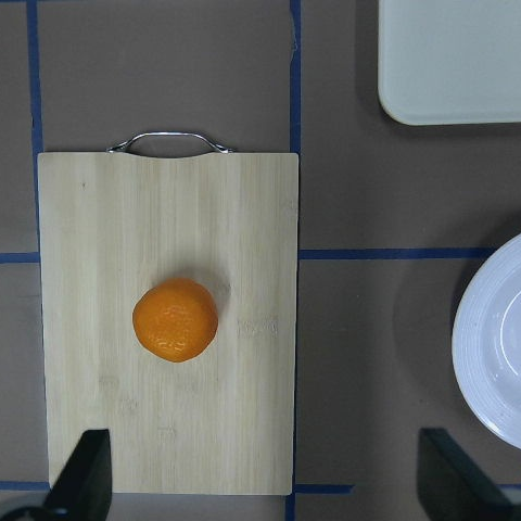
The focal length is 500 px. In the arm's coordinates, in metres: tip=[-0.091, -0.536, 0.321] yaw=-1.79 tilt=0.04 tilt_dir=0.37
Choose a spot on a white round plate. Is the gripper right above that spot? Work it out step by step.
White round plate: pixel (508, 335)
Where the gripper would land: (244, 296)
Offset right in the picture ≈ 0.245 m
Offset up in the picture ≈ -0.041 m
Picture right, in the arm's axes = (cos(yaw), sin(yaw)) = (cos(-1.79), sin(-1.79)) = (-0.217, -0.976)
Picture up, in the arm's axes = (-sin(yaw), cos(yaw)) = (0.976, -0.217)
Move = offset right * picture right + offset up * picture up = 0.245 * (-0.217, -0.976) + (-0.041) * (0.976, -0.217) = (-0.093, -0.230) m
Target = tip + move = (-0.091, -0.536) + (-0.093, -0.230) = (-0.184, -0.766) m
Length of the move = sqrt((-0.093)^2 + (-0.230)^2) = 0.248 m
Lined up (within 0.02 m)? 0.248 >= 0.02, so no
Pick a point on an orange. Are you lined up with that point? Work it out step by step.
Orange: pixel (176, 315)
Where the gripper would land: (244, 296)
Offset right in the picture ≈ -0.056 m
Offset up in the picture ≈ -0.004 m
Picture right, in the arm's axes = (cos(yaw), sin(yaw)) = (cos(-1.79), sin(-1.79)) = (-0.217, -0.976)
Picture up, in the arm's axes = (-sin(yaw), cos(yaw)) = (0.976, -0.217)
Move = offset right * picture right + offset up * picture up = -0.056 * (-0.217, -0.976) + (-0.004) * (0.976, -0.217) = (0.008, 0.056) m
Target = tip + move = (-0.091, -0.536) + (0.008, 0.056) = (-0.083, -0.480) m
Length of the move = sqrt(0.008^2 + 0.056^2) = 0.057 m
Lined up (within 0.02 m)? 0.057 >= 0.02, so no
